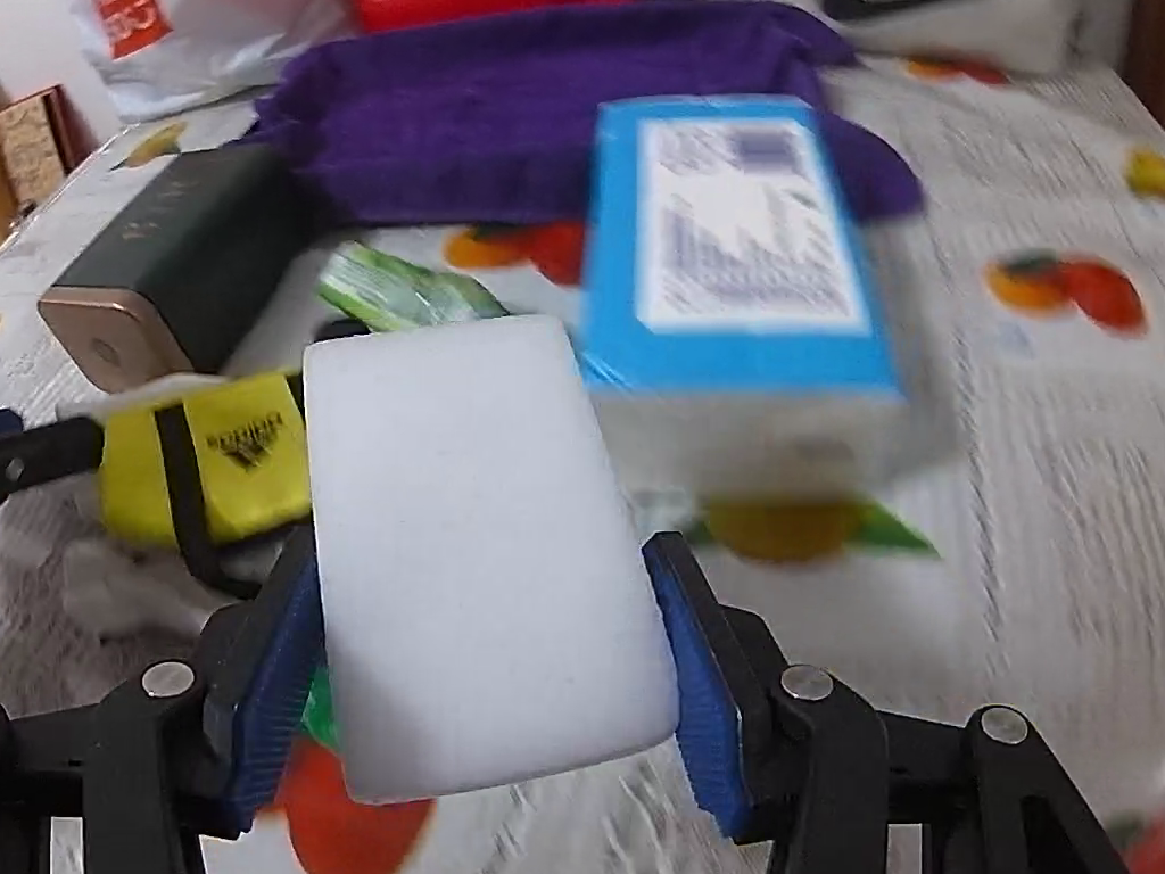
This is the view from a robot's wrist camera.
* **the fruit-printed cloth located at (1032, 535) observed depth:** 16.7 centimeters
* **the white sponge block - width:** 4.9 centimeters
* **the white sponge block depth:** 10.1 centimeters
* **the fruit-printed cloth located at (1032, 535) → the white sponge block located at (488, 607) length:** 18.5 centimeters
